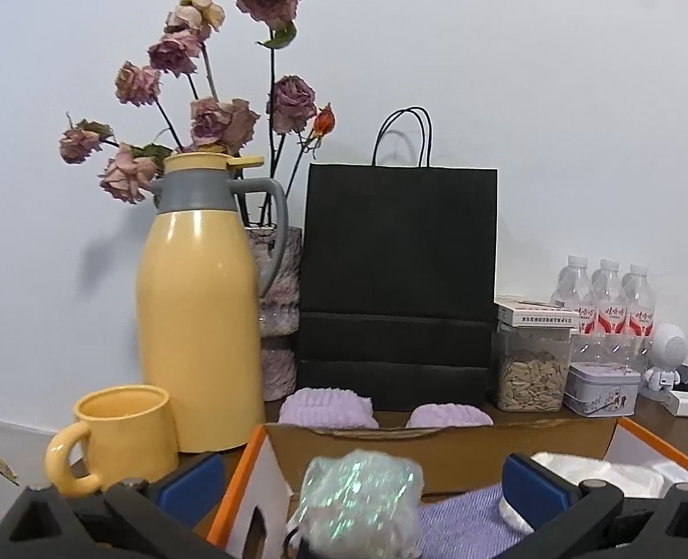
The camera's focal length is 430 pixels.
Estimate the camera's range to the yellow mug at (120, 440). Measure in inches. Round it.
around 12 inches
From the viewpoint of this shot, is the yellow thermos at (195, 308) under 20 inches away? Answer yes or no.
yes
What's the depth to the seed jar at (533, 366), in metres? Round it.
around 0.53 metres
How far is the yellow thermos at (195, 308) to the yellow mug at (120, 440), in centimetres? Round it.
around 15 centimetres
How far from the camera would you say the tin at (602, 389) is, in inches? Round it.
around 20 inches
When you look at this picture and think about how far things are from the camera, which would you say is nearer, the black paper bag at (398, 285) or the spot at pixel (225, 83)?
the black paper bag at (398, 285)
